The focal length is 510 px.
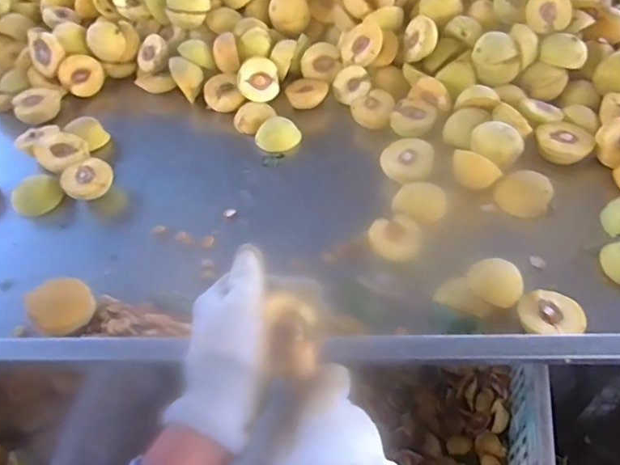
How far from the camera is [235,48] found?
0.776 metres

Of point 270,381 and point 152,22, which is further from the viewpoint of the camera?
point 152,22

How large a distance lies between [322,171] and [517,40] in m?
0.314

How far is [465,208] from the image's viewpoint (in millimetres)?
575

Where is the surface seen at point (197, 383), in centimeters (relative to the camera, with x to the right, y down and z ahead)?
(-6.9, 9.5, 32.3)

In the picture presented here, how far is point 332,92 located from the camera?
766 millimetres

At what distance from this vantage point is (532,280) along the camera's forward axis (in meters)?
0.520

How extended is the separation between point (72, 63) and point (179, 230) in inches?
14.96

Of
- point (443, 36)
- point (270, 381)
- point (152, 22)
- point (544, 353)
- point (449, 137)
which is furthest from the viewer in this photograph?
point (152, 22)

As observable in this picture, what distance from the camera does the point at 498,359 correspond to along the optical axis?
0.430 m

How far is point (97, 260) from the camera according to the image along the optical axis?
24.41 inches

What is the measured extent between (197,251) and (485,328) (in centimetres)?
33.7

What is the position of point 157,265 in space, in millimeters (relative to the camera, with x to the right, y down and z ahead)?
(-174, 39, 605)

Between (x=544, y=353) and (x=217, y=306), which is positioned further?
(x=544, y=353)

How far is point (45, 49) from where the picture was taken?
0.814 metres

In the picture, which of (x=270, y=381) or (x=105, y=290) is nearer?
(x=270, y=381)

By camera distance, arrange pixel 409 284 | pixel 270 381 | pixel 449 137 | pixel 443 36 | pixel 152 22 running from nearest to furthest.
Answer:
1. pixel 270 381
2. pixel 409 284
3. pixel 449 137
4. pixel 443 36
5. pixel 152 22

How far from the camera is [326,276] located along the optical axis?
0.553 meters

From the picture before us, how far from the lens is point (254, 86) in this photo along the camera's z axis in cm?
74.5

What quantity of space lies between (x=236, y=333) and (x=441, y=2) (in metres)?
0.619

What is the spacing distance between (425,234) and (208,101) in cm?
39.7

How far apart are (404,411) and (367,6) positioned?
603 millimetres

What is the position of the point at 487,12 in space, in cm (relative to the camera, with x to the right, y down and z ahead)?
(26.3, -32.3, 72.7)
